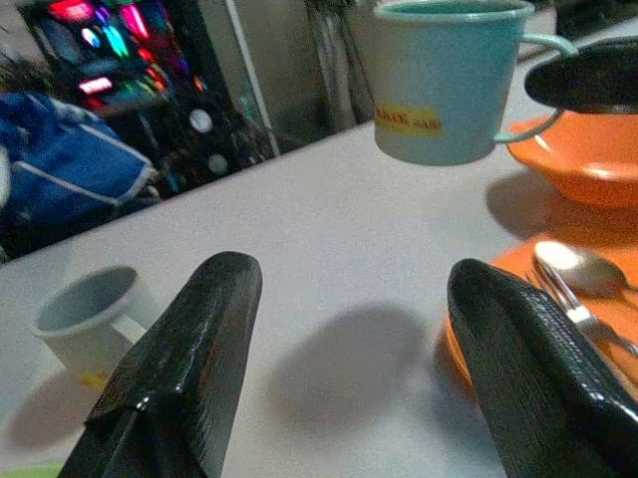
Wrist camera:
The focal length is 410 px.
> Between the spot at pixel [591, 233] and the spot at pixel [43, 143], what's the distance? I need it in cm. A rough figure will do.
79 cm
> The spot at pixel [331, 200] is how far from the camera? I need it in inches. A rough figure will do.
20 in
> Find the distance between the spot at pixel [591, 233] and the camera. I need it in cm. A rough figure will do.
33 cm
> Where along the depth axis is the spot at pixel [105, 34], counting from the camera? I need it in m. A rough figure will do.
1.02 m
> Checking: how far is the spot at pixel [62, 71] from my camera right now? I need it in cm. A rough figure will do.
101 cm
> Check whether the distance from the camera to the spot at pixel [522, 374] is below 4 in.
Yes
